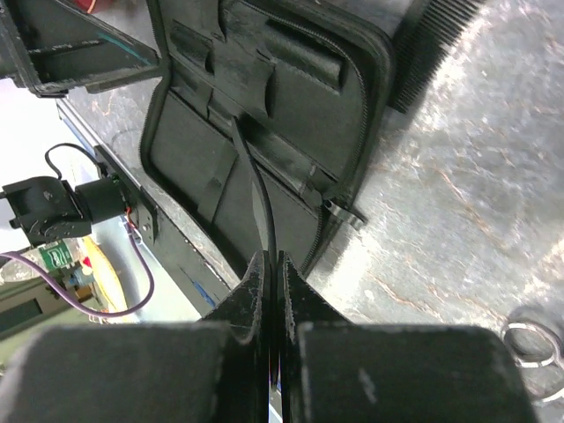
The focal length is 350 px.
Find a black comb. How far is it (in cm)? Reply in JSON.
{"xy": [432, 26], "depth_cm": 15.1}
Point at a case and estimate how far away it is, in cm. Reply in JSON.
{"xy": [302, 70], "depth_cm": 19.3}
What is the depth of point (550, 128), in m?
0.135
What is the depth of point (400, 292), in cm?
21.9
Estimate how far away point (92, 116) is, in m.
0.557
